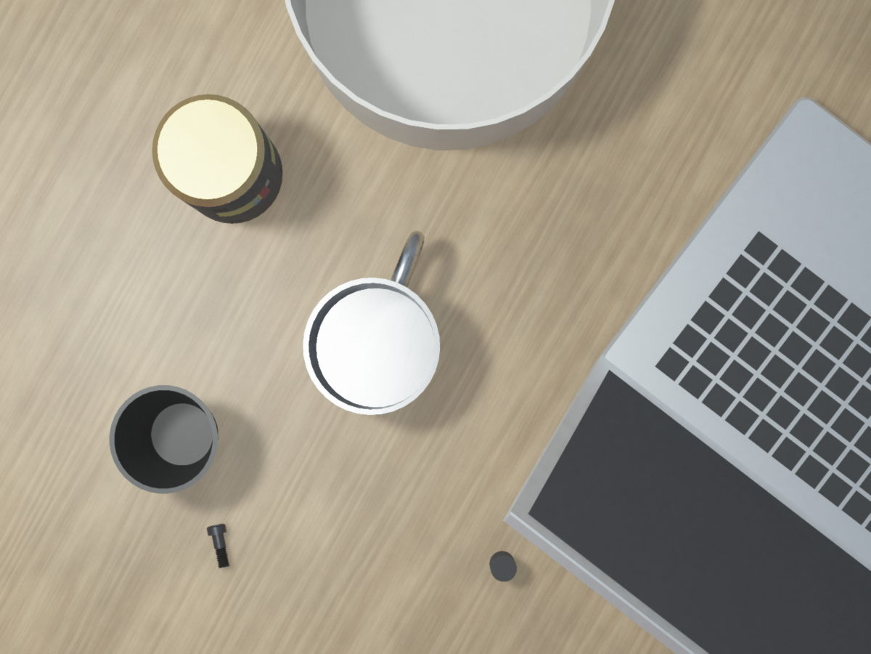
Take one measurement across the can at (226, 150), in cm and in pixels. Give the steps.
Physical size ≈ 6.4 cm
Endpoints: (179, 198), (256, 121)
Apparent size = sqrt((256 - 179)^2 + (198 - 121)^2) = 109 px
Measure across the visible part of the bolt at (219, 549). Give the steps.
Physical size ≈ 2.8 cm
Endpoints: (215, 524), (223, 566)
Apparent size = sqrt((223 - 215)^2 + (566 - 524)^2) = 43 px
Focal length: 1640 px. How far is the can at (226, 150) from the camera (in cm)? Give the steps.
Depth = focal length * physical size / apparent size = 1640 * 6.4 / 109 = 96.3 cm
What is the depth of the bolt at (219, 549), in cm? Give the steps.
Depth = focal length * physical size / apparent size = 1640 * 2.8 / 43 = 106.8 cm
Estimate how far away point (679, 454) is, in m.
1.026
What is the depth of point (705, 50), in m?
1.079
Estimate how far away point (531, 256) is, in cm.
107.6
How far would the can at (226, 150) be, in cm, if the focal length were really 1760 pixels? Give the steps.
Depth = focal length * physical size / apparent size = 1760 * 6.4 / 109 = 103.3 cm
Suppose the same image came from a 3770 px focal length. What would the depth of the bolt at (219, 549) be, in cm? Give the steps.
Depth = focal length * physical size / apparent size = 3770 * 2.8 / 43 = 245.5 cm
